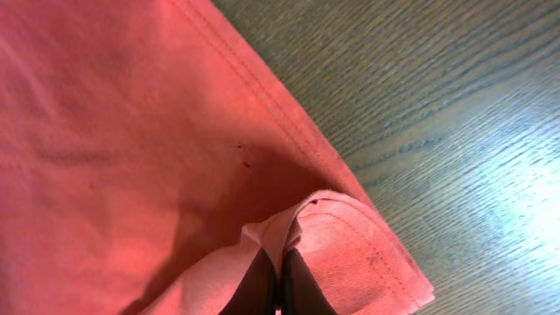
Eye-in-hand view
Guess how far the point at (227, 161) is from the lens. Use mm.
165 mm
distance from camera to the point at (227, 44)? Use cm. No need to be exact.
15 cm
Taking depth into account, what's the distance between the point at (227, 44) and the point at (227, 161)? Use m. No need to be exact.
0.06 m
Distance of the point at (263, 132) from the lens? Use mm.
157 mm
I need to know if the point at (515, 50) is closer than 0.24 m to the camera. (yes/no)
Yes
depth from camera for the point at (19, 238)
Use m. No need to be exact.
0.21 m
